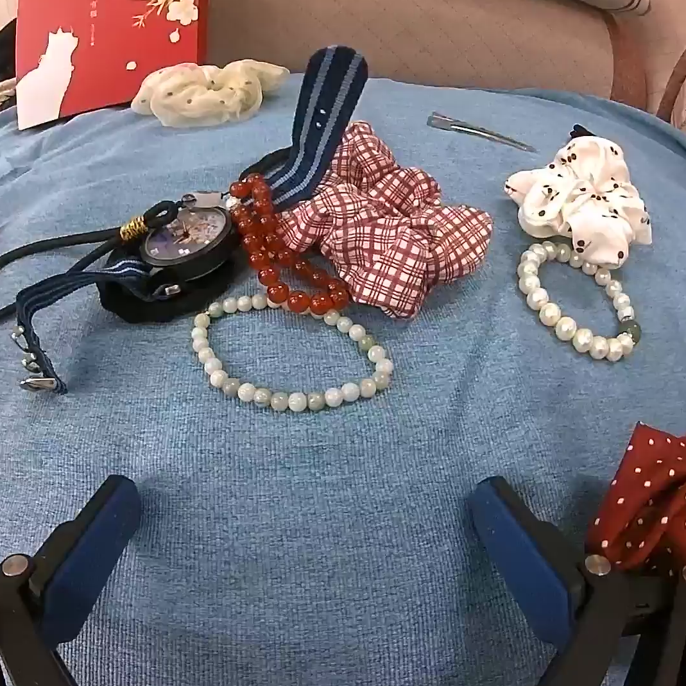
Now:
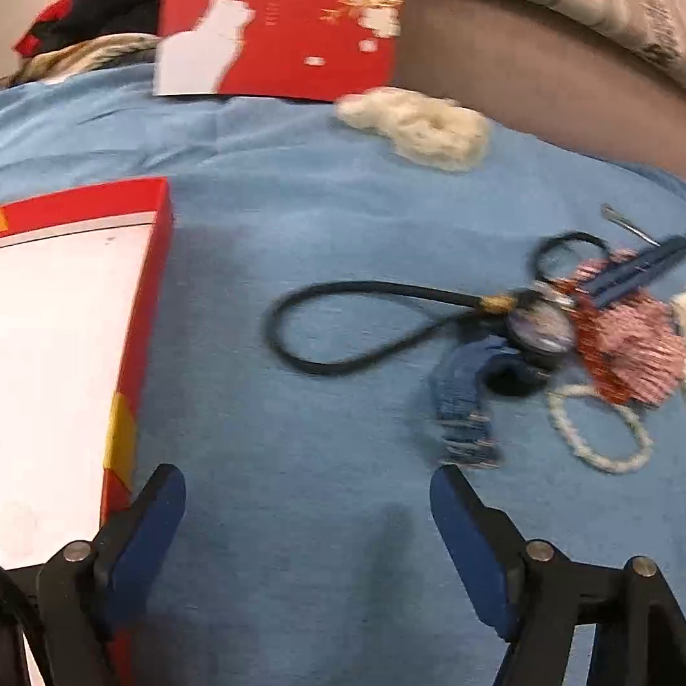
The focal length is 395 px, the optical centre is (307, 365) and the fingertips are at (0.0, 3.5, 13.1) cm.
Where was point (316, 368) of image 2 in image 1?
out of view
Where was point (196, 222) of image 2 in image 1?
out of view
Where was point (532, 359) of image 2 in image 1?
[160, 273]
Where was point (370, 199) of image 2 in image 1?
[108, 172]
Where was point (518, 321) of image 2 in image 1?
[159, 238]
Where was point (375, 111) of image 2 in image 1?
[150, 92]
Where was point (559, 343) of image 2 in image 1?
[195, 248]
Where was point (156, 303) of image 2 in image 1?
out of view
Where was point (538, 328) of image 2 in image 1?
[181, 239]
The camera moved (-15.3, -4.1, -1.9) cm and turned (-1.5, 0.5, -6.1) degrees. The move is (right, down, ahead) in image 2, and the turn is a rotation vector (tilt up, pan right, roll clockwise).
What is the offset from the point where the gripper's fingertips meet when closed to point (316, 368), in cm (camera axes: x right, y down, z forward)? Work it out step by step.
Match in image 1: out of view, so can't triangulate
Depth ≈ 15.5 cm
Right of the camera = (x − centre x) × depth ÷ focal length = (316 − 307) × 15.5 ÷ 395 = 0.4 cm
Down from the camera = (y − centre y) × depth ÷ focal length = (368 − 365) × 15.5 ÷ 395 = 0.1 cm
From the fingertips = (right, down, depth) − fingertips = (0.4, 0.1, 15.5) − (0.0, 3.5, 13.1) = (0.4, -3.4, 2.4) cm
Is that point where the fingertips would close? no
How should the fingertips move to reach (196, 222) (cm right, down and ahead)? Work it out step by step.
Match in image 1: out of view, so can't triangulate
Depth ≈ 20.2 cm
Right of the camera ≈ -6.1 cm
Down from the camera ≈ -7.9 cm
From the fingertips = (right, down, depth) − fingertips = (-6.1, -7.9, 20.2) − (0.0, 3.5, 13.1) = (-6.1, -11.4, 7.1) cm
Is that point where the fingertips would close? no
